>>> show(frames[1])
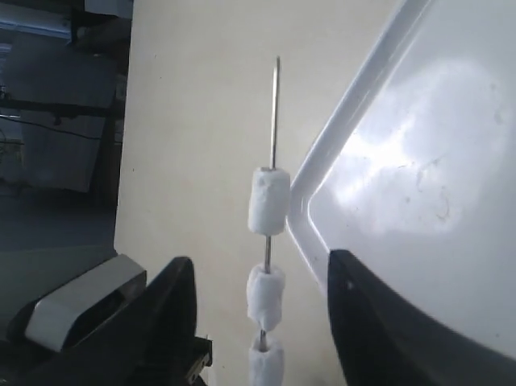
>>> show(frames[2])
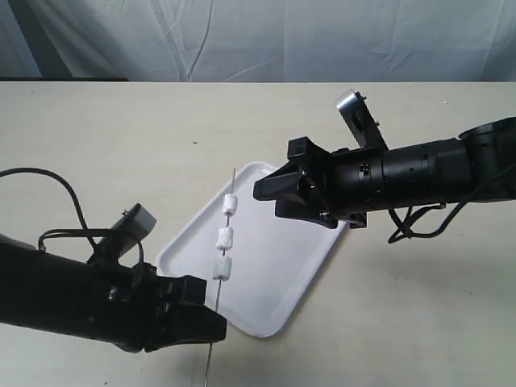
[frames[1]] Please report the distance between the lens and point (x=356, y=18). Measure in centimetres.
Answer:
Approximately 27.1 cm.
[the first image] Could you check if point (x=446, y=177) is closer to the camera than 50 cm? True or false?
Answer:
True.
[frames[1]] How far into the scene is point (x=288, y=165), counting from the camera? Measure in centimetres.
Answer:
Approximately 32.9 cm.
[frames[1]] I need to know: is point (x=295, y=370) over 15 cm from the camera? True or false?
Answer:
True.
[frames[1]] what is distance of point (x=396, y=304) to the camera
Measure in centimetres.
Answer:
Approximately 8.5 cm.
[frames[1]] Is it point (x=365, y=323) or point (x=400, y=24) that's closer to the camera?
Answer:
Point (x=365, y=323).
